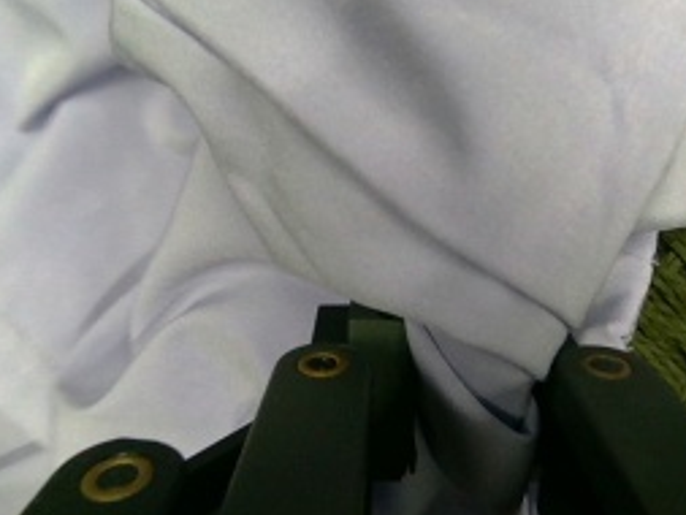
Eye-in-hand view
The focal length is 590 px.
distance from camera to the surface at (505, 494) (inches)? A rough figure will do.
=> Depth: 3 in.
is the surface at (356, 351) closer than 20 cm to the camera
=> yes
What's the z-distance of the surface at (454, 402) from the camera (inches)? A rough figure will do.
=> Roughly 3 in from the viewpoint.
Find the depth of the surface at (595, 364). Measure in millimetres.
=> Maybe 77 mm.
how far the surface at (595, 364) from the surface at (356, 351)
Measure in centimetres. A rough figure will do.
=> ~3 cm
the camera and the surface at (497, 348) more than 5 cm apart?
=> yes
